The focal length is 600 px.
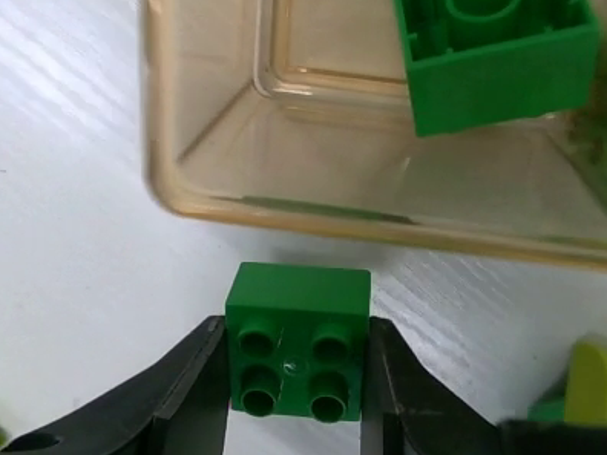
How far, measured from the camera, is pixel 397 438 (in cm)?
7.5

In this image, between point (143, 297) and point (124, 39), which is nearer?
point (124, 39)

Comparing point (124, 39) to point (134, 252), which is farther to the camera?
point (134, 252)

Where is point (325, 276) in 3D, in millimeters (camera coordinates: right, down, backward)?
(5, 12, -147)

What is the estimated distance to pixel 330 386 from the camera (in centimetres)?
13.5

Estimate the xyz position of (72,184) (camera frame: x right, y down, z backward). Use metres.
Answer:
(-0.062, -0.011, -0.163)

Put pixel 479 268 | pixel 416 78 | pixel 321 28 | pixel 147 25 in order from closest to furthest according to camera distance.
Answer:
pixel 147 25 < pixel 416 78 < pixel 321 28 < pixel 479 268

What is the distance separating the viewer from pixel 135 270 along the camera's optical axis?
0.172 m

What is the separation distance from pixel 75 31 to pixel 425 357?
0.126m

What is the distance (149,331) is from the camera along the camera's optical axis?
0.180m

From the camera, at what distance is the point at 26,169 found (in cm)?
16.3

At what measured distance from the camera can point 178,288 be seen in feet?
0.566

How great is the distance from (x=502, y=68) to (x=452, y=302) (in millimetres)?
78

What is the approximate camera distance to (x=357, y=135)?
0.148 metres

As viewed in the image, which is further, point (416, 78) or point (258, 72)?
point (258, 72)

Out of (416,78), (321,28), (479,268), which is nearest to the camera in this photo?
(416,78)

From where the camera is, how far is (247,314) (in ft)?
0.437

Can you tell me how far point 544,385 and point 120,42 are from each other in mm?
148

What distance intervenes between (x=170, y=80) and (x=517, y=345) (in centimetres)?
12.7

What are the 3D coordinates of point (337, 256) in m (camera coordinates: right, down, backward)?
(0.009, 0.008, -0.163)

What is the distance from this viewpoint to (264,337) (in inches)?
5.31

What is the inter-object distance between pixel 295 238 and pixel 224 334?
3.9 cm

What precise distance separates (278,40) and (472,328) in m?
0.093
